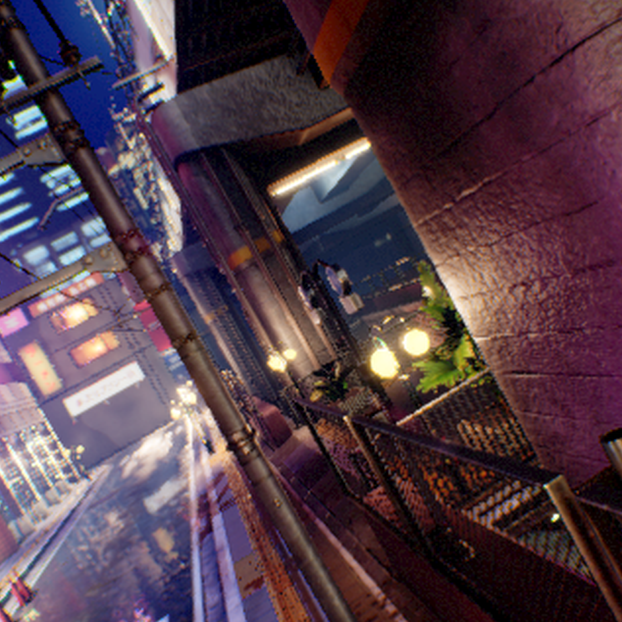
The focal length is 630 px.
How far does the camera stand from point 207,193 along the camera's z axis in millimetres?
16840

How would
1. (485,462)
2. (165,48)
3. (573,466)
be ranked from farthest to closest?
(165,48)
(573,466)
(485,462)

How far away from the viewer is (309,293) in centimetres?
1277

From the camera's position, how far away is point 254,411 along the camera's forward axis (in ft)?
52.7

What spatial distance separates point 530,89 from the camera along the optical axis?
12.3ft

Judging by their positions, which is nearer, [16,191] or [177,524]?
[177,524]

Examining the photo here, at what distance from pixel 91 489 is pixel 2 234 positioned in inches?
2061

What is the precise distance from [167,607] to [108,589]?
345 centimetres

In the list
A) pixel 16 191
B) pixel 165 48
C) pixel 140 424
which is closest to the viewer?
pixel 165 48

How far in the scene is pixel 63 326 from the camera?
48106mm

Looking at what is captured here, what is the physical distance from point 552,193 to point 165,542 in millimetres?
12610

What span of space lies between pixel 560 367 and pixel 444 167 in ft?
5.91

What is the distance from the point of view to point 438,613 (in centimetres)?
536

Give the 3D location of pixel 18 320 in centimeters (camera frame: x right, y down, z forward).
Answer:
(-2219, 87, 4675)

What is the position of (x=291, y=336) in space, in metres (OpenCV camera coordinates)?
(-0.57, 0.75, 17.07)

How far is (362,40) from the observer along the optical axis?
5.14 m

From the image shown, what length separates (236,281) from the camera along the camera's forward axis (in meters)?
17.3

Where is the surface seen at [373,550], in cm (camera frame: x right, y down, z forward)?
(74, 290, 744)

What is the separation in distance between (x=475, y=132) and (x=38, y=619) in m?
14.0

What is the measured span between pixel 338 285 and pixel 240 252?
703 cm

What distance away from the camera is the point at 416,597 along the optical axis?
602 cm

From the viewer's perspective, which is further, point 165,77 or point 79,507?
point 79,507

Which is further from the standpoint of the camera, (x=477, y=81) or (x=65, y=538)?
(x=65, y=538)
